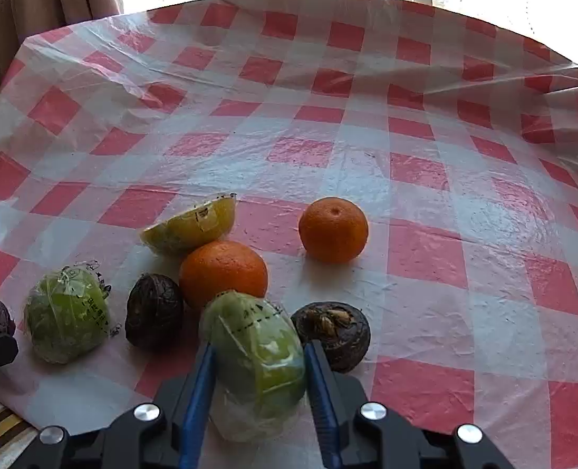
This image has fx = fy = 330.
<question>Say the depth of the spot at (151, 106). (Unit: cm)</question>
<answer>40 centimeters</answer>
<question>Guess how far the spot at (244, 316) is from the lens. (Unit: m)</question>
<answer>0.11 meters</answer>
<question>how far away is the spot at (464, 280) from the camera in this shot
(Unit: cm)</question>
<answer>19 centimeters</answer>
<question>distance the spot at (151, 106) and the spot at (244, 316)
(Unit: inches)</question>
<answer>16 inches</answer>
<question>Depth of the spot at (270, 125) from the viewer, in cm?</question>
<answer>36 centimeters</answer>
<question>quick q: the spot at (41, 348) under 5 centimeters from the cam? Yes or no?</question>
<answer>no</answer>
